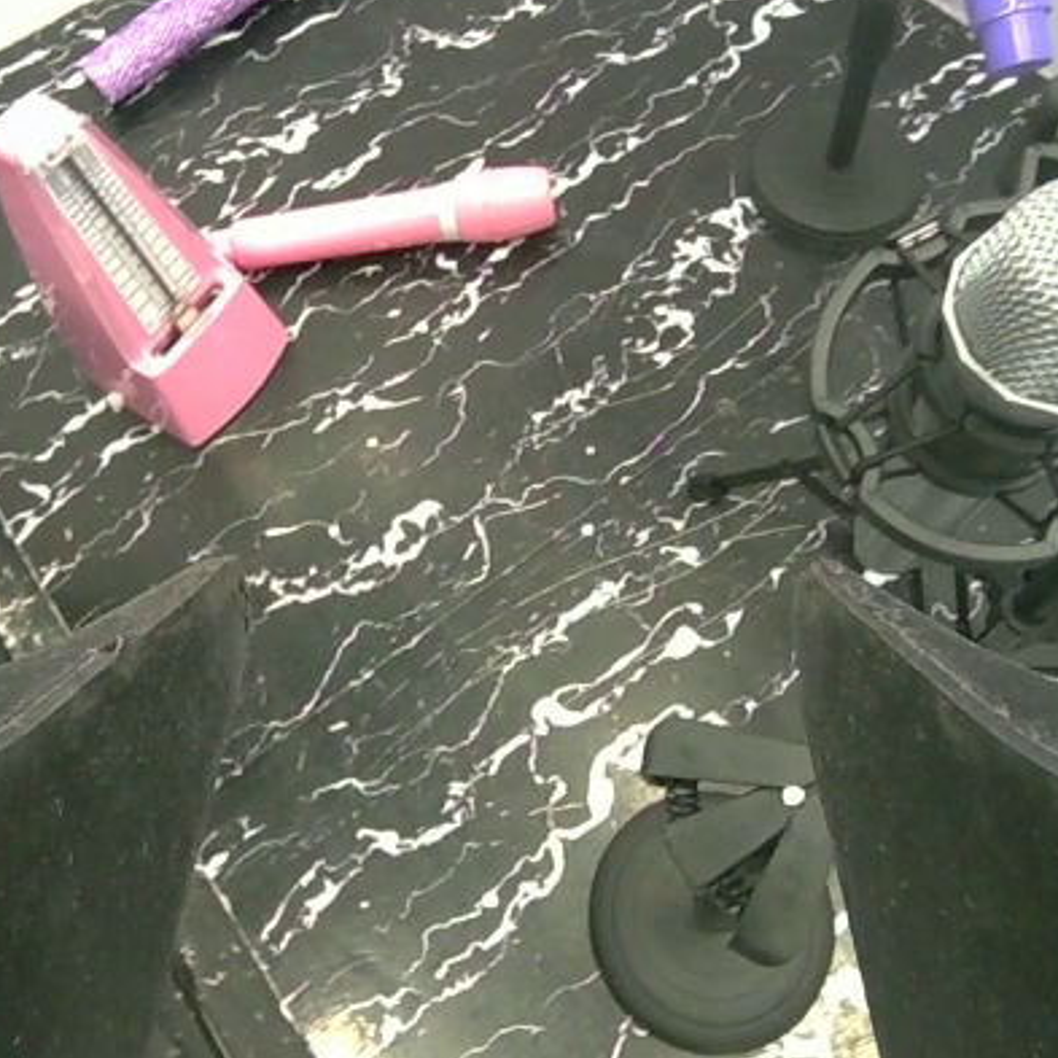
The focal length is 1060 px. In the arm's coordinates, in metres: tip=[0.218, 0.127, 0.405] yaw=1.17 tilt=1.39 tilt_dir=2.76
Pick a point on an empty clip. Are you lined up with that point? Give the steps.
Empty clip: at (741, 841)
Going straight down, the gripper lands at: (589, 906)
Offset right in the picture: about 0.038 m
Offset up in the picture: about -0.021 m (as if seen from straight overhead; perspective puts the point's pixel above the landing spot)
Picture right, in the arm's axes = (cos(yaw), sin(yaw)) = (cos(1.17), sin(1.17)) = (0.390, 0.921)
Picture up, in the arm's axes = (-sin(yaw), cos(yaw)) = (-0.921, 0.390)
Move = offset right * picture right + offset up * picture up = 0.038 * (0.390, 0.921) + (-0.021) * (-0.921, 0.390) = (0.034, 0.027) m
New position = tip + move = (0.218, 0.127) + (0.034, 0.027) = (0.252, 0.154) m
Length of the move = sqrt(0.034^2 + 0.027^2) = 0.043 m
Lined up (within 0.02 m)? 0.043 >= 0.02, so no
